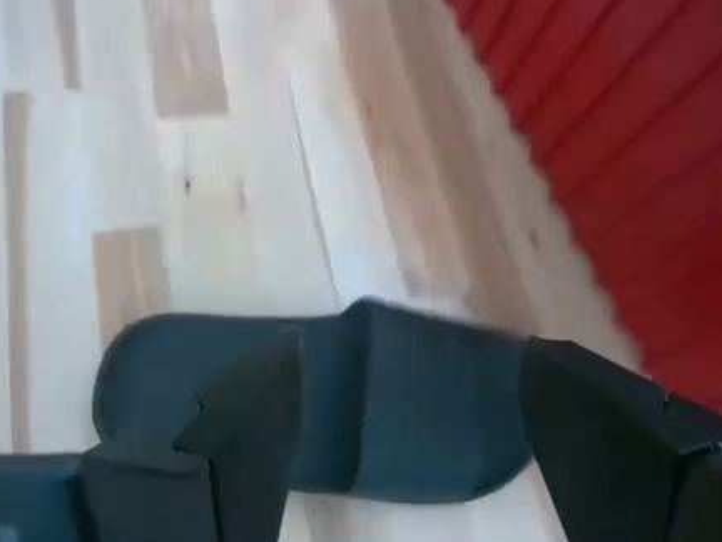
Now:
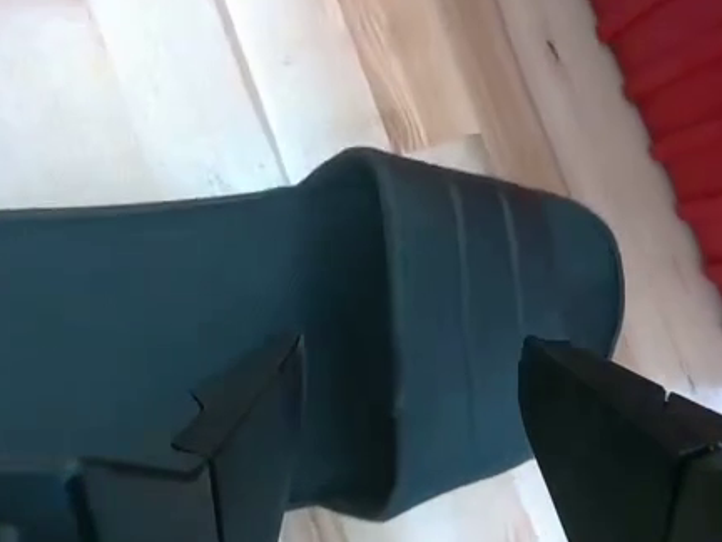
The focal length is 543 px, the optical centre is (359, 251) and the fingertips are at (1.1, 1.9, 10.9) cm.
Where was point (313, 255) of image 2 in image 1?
[340, 348]
